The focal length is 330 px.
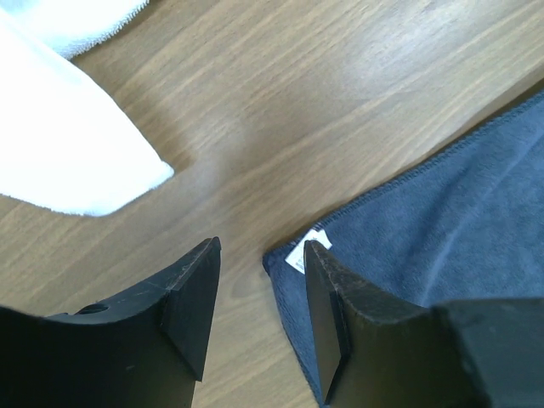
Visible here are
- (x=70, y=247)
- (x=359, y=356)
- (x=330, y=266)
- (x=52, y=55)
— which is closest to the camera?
(x=359, y=356)

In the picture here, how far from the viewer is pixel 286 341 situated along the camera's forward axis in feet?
0.74

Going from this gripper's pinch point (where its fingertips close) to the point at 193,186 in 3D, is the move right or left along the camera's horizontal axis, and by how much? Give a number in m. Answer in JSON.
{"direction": "left", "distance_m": 0.043}

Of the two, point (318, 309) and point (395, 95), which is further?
point (395, 95)

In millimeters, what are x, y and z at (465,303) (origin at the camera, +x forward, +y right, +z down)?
(34, 20, 10)

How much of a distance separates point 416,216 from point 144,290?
17.1 centimetres

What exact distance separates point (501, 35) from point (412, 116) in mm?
65

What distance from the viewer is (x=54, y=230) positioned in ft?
0.67

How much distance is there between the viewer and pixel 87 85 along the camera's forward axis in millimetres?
145

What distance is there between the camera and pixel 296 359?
0.753 ft

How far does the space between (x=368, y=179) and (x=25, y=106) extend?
18.2 centimetres

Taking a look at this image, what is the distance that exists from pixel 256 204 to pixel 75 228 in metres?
0.11

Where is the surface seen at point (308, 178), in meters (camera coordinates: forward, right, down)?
(0.203, 0.021, -0.018)

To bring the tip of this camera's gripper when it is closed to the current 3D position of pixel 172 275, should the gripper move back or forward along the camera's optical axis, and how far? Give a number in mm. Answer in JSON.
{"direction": "back", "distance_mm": 50}

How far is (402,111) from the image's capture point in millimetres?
196

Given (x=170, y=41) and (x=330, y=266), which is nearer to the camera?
(x=330, y=266)

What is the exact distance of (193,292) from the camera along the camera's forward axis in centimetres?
10.4

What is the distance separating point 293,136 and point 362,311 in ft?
0.47

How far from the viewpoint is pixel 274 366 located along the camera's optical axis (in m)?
0.23

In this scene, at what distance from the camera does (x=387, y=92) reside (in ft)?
0.63

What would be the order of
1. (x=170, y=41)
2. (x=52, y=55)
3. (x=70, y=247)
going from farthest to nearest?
1. (x=70, y=247)
2. (x=170, y=41)
3. (x=52, y=55)

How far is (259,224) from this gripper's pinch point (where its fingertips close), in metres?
0.06

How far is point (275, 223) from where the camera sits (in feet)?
0.68

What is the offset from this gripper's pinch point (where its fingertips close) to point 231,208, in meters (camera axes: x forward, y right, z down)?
(0.056, -0.021, -0.016)

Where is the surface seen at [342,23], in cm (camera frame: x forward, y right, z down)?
(18.4, 3.8, -10.4)

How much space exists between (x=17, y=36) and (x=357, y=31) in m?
0.17

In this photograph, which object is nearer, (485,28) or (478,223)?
(485,28)
